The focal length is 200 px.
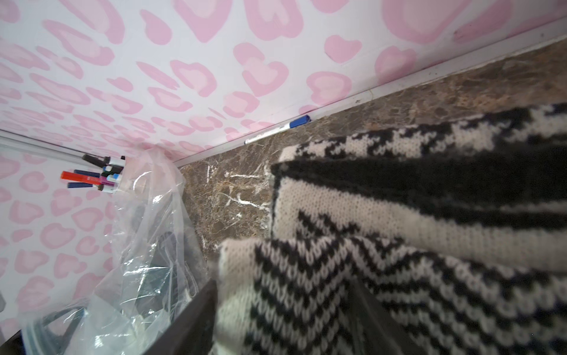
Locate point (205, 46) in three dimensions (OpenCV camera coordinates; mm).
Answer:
(-87, -142, 229)

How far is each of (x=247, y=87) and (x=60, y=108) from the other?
1.354 feet

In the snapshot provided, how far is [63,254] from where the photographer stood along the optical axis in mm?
612

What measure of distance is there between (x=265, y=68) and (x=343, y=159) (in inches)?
6.97

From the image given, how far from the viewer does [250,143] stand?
365 mm

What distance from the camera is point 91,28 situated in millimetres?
226

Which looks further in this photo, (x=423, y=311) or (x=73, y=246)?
(x=73, y=246)

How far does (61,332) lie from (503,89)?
61.5 centimetres

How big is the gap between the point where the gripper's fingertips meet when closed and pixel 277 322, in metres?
0.018

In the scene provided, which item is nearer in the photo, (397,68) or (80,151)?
(397,68)

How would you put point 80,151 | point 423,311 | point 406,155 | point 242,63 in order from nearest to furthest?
point 423,311
point 406,155
point 242,63
point 80,151

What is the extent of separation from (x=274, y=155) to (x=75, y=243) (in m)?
0.756

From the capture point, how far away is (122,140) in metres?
0.520

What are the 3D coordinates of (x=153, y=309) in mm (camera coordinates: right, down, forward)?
(-191, 182, 295)

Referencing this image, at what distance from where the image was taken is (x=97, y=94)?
1.123ft

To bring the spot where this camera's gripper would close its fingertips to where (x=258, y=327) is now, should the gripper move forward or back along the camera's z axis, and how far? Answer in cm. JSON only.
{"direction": "back", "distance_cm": 1.8}

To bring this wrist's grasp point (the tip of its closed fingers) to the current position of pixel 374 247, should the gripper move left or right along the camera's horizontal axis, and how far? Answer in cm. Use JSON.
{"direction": "right", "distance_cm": 4.3}

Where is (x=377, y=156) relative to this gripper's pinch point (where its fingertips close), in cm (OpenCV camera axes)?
(5.7, -6.3, 2.5)

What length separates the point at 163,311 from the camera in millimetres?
286

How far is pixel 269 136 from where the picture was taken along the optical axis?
334 mm

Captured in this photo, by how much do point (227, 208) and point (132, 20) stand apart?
263 millimetres

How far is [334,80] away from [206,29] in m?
0.156

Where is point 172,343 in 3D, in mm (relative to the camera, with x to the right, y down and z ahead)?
(-33, 47, 61)

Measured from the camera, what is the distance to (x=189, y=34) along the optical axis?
218 mm

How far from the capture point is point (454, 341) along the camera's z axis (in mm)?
72

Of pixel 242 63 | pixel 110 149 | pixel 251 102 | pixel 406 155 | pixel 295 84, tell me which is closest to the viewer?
pixel 406 155

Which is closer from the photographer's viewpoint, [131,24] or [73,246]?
[131,24]
